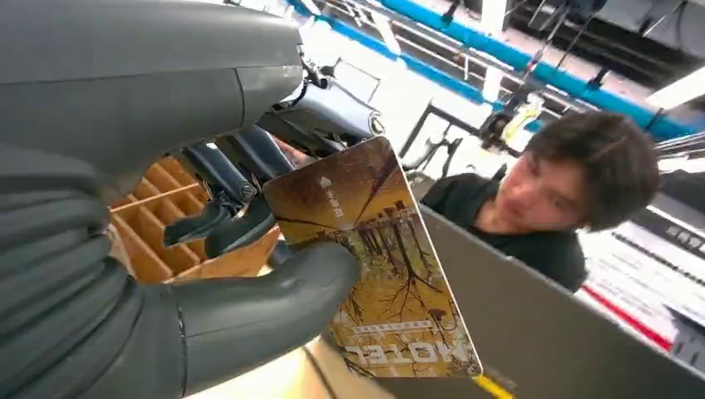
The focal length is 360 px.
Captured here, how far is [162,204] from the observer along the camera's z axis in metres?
0.368

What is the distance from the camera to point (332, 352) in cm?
44.5

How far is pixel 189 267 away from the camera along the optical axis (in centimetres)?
32.6
